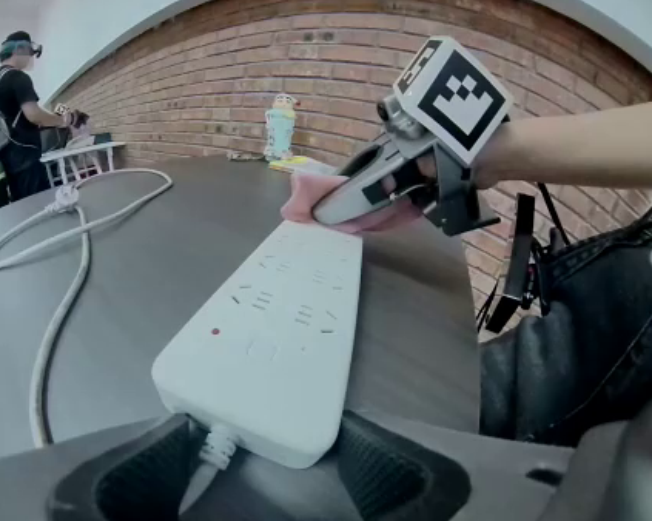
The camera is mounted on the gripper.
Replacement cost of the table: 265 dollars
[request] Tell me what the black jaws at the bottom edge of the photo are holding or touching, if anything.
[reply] They are around the near end of a white power strip, where its cord comes out.
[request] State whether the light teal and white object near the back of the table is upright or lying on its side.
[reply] Upright
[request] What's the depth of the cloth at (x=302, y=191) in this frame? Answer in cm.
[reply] 23 centimetres
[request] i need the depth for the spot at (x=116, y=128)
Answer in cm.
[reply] 127 centimetres
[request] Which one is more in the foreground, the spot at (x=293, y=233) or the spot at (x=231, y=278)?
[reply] the spot at (x=231, y=278)
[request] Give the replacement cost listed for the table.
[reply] 265 dollars
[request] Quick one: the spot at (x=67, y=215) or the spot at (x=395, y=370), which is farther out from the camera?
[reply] the spot at (x=67, y=215)
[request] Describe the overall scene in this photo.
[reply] A white power strip lies on a dark grey table, with a hand-held gripper pressing a pink cloth against its far end. A pale cable runs across the left of the table, and a teal and white object stands towards the back. Behind the table is a curved-looking brick wall, with a person in dark clothes standing at a white table on the far left.
